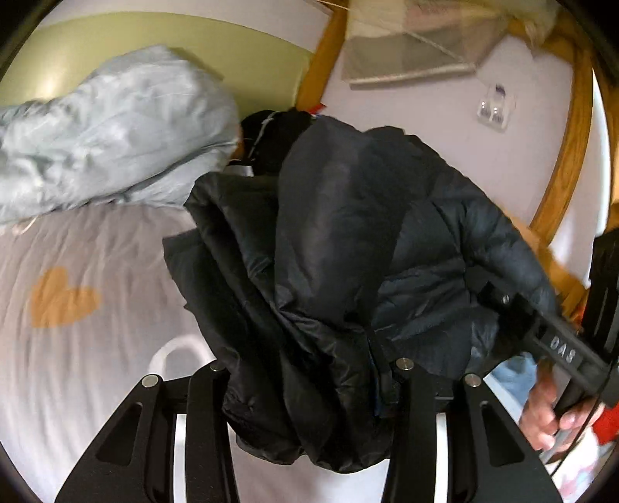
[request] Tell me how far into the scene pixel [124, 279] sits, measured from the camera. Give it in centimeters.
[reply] 26.1 cm
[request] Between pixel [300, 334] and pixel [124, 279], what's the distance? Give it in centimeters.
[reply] 30.9 cm
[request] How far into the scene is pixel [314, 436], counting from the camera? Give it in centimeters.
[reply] 6.9 cm
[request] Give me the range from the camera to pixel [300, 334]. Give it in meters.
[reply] 0.088 m
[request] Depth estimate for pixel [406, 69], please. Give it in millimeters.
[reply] 526 mm
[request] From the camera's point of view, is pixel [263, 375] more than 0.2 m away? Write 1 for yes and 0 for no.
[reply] 0
